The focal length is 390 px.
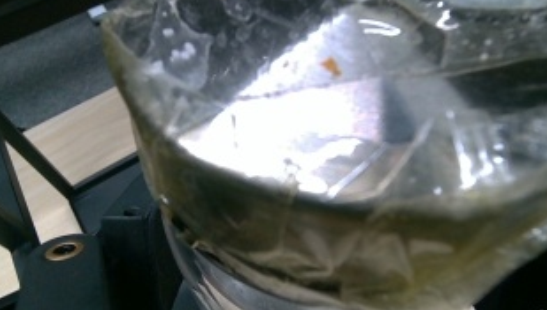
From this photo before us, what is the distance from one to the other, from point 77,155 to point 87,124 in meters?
0.037

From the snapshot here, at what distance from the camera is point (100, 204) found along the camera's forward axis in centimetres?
37.3

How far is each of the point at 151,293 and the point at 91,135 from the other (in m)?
0.372

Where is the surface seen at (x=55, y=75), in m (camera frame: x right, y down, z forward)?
(-0.739, -0.271, 1.310)

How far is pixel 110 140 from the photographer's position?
40.3 cm

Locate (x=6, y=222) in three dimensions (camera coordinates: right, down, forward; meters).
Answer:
(-0.113, 0.028, 0.163)

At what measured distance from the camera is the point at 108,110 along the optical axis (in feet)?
1.390

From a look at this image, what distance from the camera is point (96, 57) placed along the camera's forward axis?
135.2 centimetres

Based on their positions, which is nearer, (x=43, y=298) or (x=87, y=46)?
(x=43, y=298)

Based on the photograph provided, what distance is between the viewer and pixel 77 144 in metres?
0.401

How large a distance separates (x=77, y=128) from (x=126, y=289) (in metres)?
0.383

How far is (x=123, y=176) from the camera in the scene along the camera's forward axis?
388mm

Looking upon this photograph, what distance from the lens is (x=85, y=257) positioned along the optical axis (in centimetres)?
6.7

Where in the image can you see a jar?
[365,130]

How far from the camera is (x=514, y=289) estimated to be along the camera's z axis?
0.075 m
